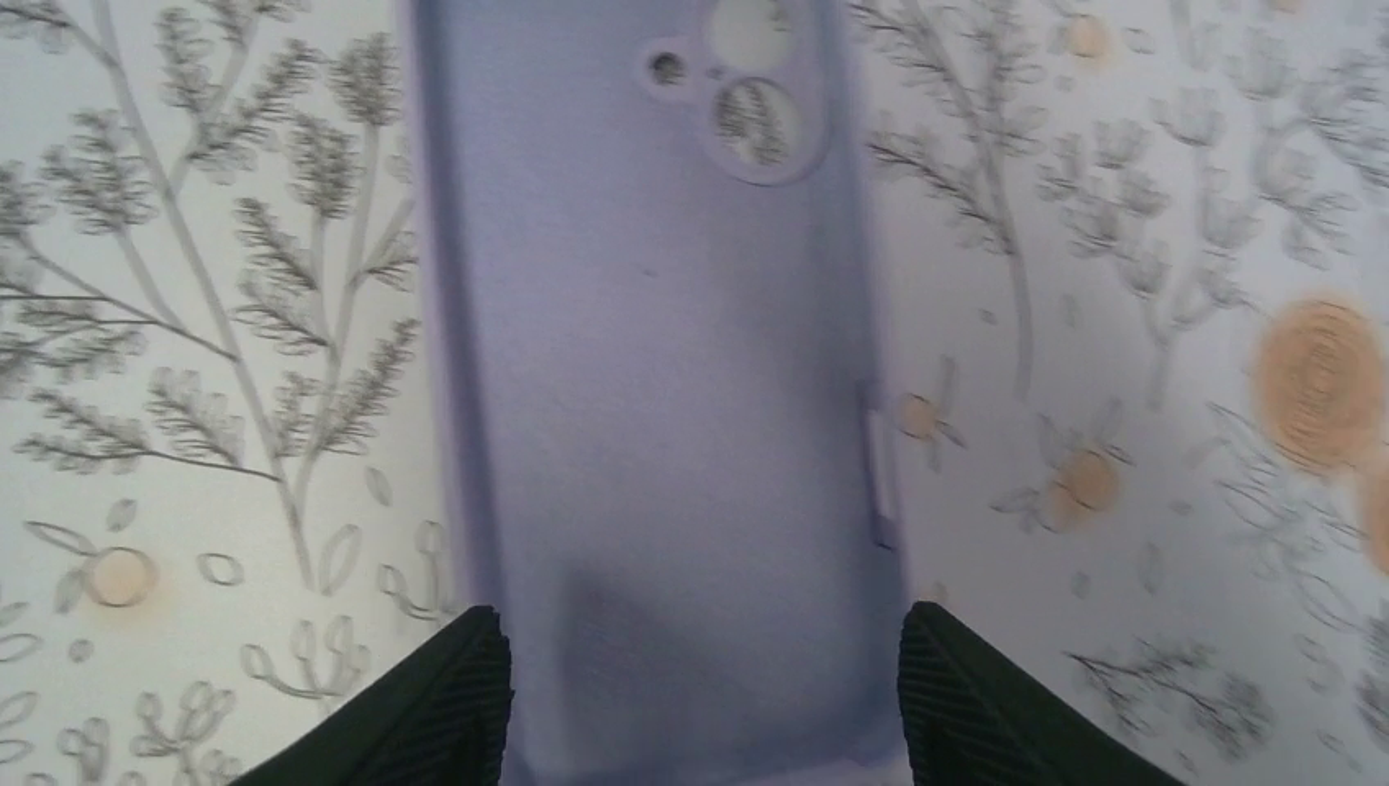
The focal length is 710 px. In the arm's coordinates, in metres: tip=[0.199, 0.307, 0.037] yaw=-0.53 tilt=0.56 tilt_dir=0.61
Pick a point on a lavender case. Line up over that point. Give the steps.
Lavender case: at (649, 282)
Where the gripper would land: (670, 600)
Gap right in the picture: about -0.004 m
Gap up in the picture: about 0.057 m
Picture right, in the arm's axes = (cos(yaw), sin(yaw)) = (cos(-0.53), sin(-0.53)) = (0.863, -0.506)
Picture up, in the arm's axes = (-sin(yaw), cos(yaw)) = (0.506, 0.863)
Move = gap right * picture right + gap up * picture up = -0.004 * (0.863, -0.506) + 0.057 * (0.506, 0.863) = (0.025, 0.051) m
Goal = tip + move = (0.199, 0.307) + (0.025, 0.051) = (0.224, 0.358) m
Length of the move = sqrt(0.025^2 + 0.051^2) = 0.057 m
Lined up to begin with (within 0.02 m)? 0.057 >= 0.02, so no
